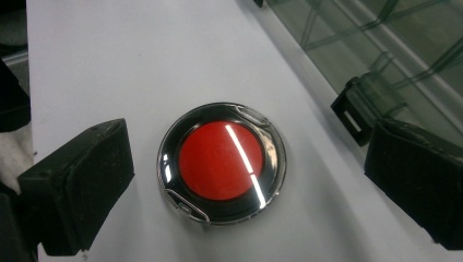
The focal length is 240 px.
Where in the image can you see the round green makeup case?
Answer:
Not in this picture
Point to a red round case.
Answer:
x=221, y=162
